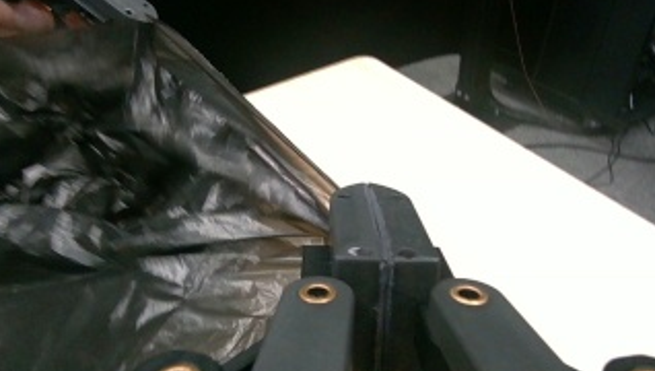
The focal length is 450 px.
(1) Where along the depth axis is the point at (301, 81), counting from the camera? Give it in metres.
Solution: Somewhere near 0.60 m.
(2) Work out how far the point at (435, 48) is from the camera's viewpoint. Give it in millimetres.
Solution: Estimated at 1538 mm.
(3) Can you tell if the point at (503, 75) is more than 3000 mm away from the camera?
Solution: no
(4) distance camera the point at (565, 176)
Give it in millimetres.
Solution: Approximately 420 mm.
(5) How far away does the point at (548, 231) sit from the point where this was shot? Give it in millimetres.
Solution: It's roughly 370 mm from the lens.
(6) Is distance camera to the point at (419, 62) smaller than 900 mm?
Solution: no
